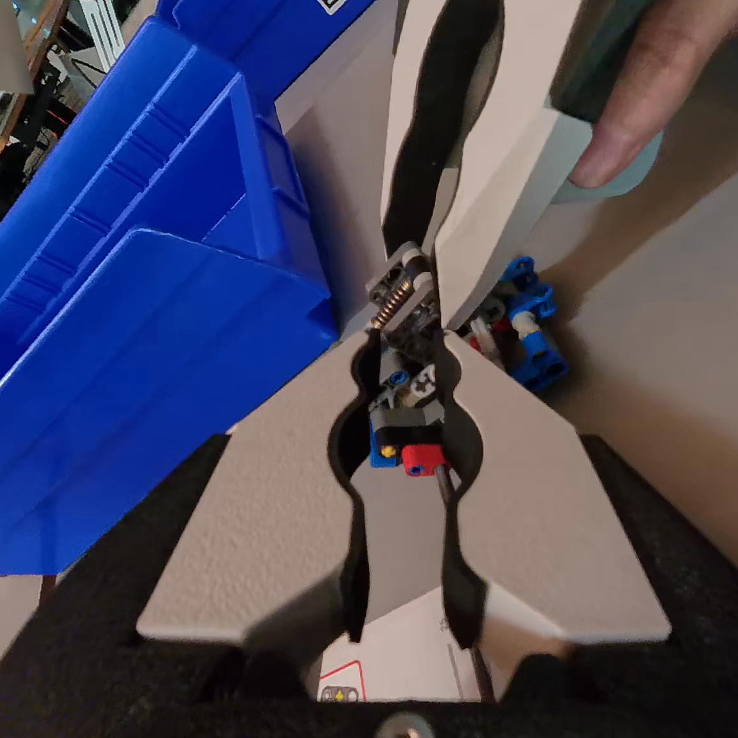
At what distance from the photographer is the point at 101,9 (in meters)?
0.93

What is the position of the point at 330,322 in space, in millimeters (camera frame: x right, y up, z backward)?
(-15, 21, -252)

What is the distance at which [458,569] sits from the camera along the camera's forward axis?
7.2 centimetres

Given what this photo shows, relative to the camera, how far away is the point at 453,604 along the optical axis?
76 mm

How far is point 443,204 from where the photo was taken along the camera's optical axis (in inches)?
9.47

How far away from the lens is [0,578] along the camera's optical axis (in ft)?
1.37

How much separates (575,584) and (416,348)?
102 mm

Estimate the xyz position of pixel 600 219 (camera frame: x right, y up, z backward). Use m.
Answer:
(0.084, 0.052, -0.179)

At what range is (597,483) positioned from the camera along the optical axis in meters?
0.08

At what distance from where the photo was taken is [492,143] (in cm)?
11.8

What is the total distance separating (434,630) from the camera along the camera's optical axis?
159mm

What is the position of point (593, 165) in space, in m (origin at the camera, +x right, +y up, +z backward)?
(0.056, 0.049, -0.124)

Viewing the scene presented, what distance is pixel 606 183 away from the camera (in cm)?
12.8
